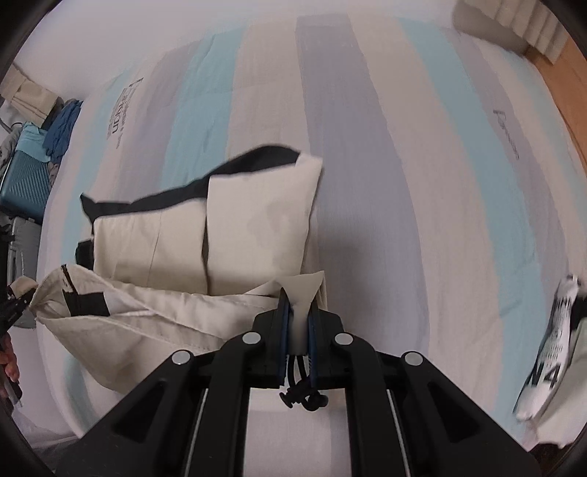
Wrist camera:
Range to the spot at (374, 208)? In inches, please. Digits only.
11.2
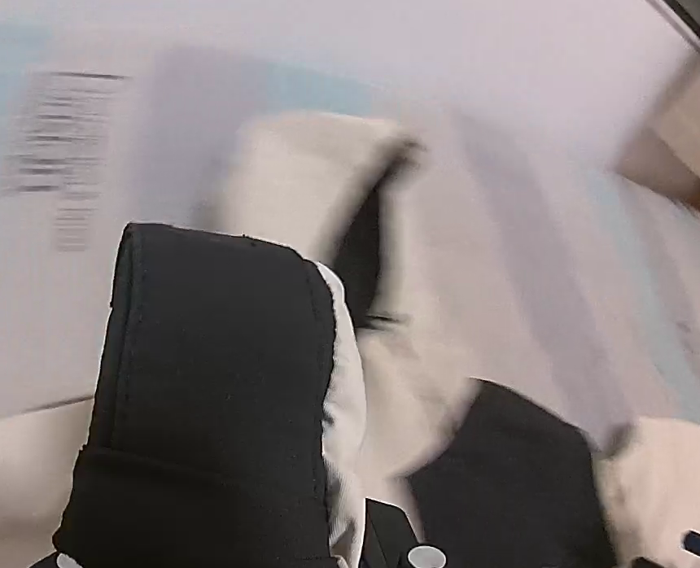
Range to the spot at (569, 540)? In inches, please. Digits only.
14.2
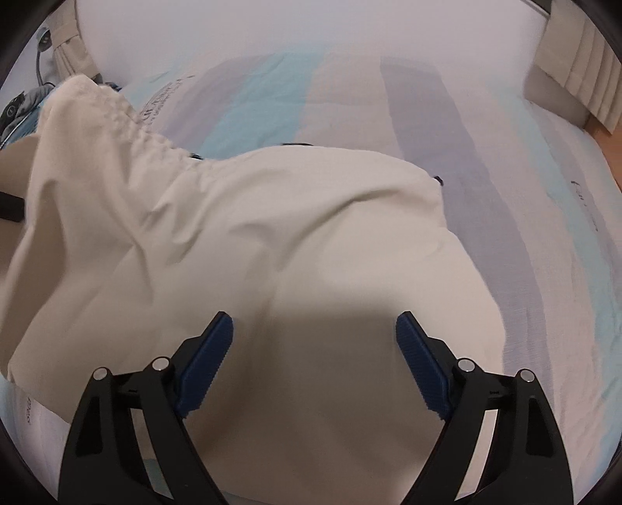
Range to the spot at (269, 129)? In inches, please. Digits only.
11.9
